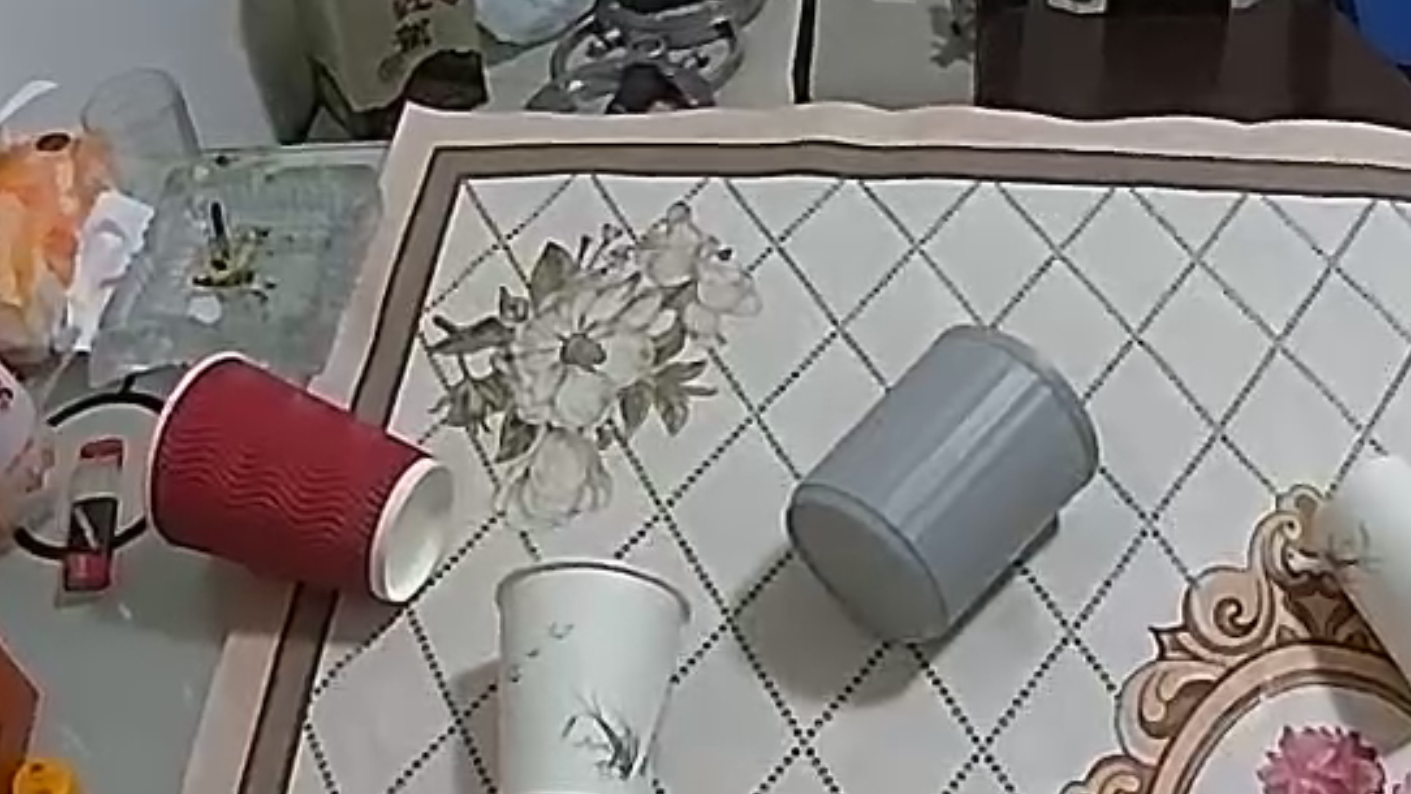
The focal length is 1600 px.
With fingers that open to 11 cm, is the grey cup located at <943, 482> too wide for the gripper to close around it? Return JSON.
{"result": false}
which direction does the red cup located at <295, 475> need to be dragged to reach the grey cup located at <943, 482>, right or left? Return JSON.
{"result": "right"}
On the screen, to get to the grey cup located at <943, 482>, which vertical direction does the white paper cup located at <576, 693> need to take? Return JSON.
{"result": "up"}
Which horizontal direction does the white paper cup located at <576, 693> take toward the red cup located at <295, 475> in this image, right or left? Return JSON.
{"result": "left"}
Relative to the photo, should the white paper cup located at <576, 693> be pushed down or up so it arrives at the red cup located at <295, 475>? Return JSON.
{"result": "up"}
